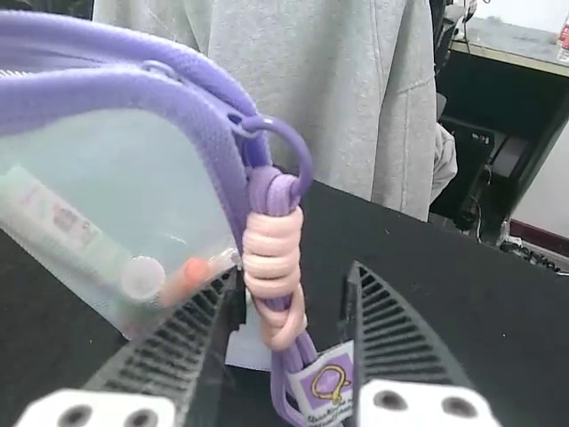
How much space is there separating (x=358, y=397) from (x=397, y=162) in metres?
0.581

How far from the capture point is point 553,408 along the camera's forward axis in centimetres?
25.9

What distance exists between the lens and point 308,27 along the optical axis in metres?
0.542

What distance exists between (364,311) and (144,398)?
0.057 meters

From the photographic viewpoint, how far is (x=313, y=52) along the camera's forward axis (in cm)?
56.1

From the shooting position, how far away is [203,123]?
0.114m

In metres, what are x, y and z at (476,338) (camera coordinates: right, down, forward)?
(0.142, 0.093, 0.294)

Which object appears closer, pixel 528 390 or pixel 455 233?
pixel 528 390

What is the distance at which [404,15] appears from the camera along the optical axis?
513 millimetres

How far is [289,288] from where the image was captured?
122mm

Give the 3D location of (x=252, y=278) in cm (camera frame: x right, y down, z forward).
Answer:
(-0.8, 2.1, 12.2)

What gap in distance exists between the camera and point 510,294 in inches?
13.00

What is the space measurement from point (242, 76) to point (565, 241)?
4.700ft

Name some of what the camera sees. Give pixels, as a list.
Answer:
- pink zip cord (271, 258)

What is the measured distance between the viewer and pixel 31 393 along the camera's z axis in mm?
230

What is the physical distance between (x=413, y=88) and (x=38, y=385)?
1.754 ft

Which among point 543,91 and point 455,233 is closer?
point 455,233

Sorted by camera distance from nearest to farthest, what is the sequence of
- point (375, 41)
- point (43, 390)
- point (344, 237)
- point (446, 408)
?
point (446, 408) < point (43, 390) < point (344, 237) < point (375, 41)
